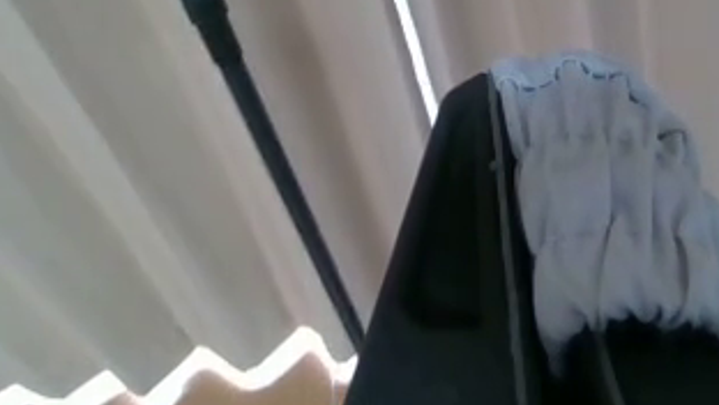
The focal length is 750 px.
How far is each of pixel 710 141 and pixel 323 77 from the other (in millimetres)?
518

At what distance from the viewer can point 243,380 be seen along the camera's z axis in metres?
1.353

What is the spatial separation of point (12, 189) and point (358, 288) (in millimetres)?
496

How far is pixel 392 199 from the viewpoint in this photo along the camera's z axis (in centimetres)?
106.2

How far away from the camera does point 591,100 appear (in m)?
0.092

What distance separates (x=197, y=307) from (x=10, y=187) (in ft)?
1.072

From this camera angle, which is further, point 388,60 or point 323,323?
point 323,323

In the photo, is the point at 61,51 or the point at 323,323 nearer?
the point at 61,51

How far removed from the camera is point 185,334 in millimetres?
1343

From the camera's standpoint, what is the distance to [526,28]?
844 mm

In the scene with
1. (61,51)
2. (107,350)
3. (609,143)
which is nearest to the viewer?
(609,143)

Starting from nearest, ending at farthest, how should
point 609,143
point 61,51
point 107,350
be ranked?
point 609,143
point 61,51
point 107,350

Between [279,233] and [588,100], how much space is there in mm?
1007

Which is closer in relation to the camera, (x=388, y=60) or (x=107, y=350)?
(x=388, y=60)

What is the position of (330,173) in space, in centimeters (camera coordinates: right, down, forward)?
(-3.6, -4.2, 103.0)

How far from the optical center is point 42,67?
33.23 inches

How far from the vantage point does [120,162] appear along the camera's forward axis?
0.948 m

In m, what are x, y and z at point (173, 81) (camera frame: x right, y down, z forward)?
(-0.211, -0.143, 0.897)

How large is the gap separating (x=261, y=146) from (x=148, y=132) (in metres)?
0.273

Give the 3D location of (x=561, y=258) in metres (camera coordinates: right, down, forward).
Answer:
(0.021, 0.006, 0.078)

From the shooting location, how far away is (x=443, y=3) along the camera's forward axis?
31.55 inches

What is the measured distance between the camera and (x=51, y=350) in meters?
1.305

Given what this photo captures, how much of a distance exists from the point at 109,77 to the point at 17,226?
322 mm
